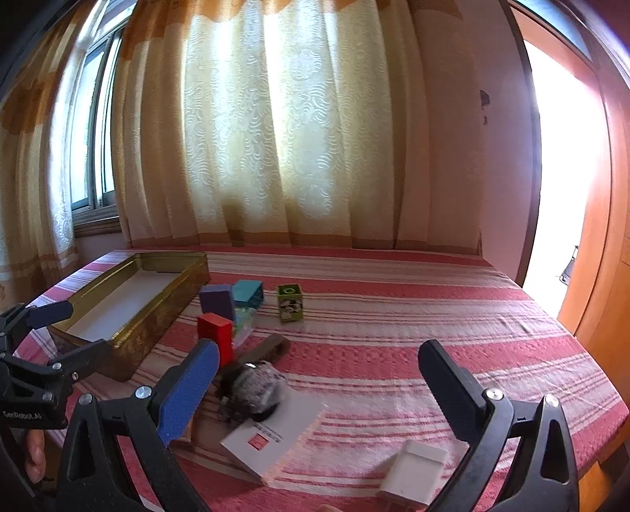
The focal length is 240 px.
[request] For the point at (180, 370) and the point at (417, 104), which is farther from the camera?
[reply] the point at (417, 104)
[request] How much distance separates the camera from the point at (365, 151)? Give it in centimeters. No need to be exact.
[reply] 50cm
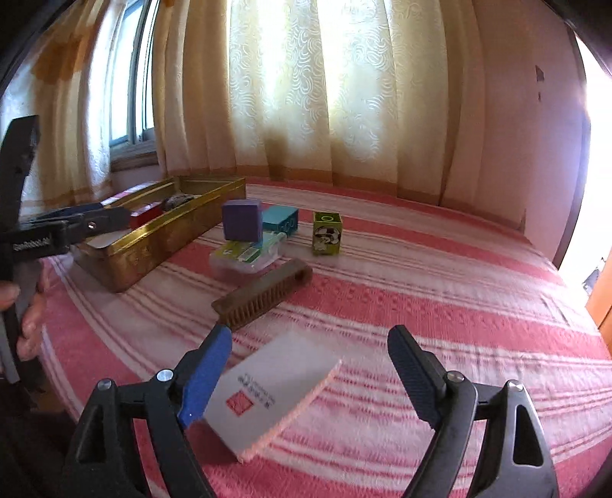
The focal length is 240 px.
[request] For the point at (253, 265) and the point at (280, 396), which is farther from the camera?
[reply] the point at (253, 265)
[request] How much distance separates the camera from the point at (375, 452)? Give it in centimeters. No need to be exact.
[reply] 9cm
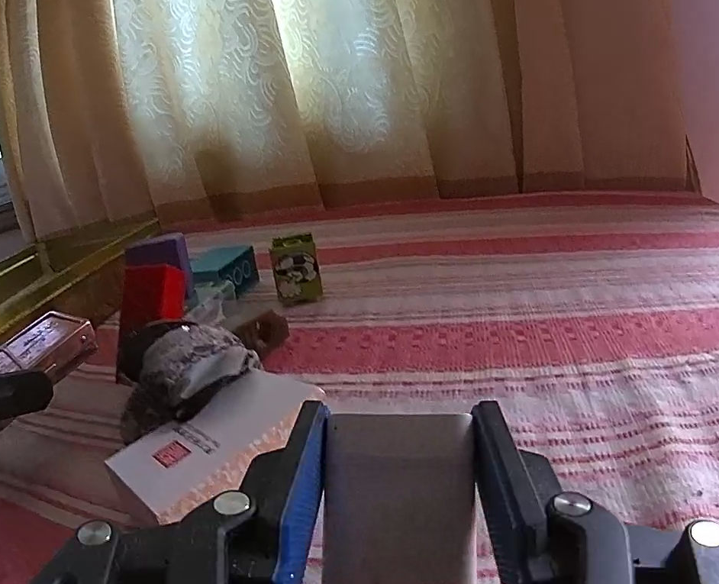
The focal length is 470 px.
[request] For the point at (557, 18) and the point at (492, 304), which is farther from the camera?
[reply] the point at (557, 18)
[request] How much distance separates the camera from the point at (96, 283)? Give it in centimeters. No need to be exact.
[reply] 34cm
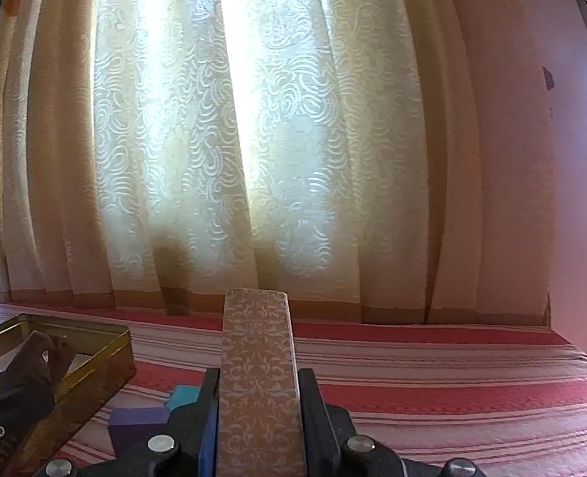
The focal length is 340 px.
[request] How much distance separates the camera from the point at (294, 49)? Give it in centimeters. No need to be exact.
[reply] 44cm
